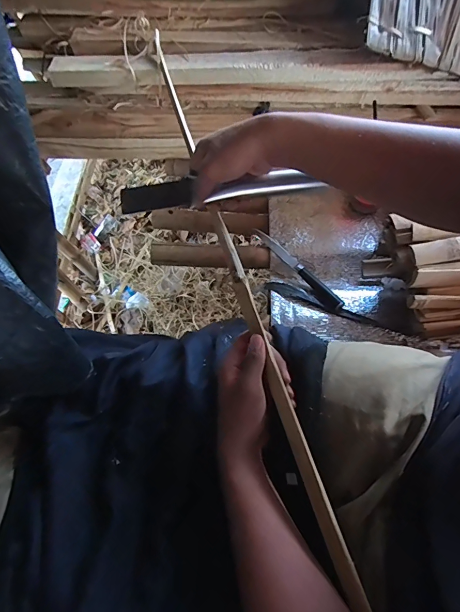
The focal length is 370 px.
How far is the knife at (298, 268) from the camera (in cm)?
68.1
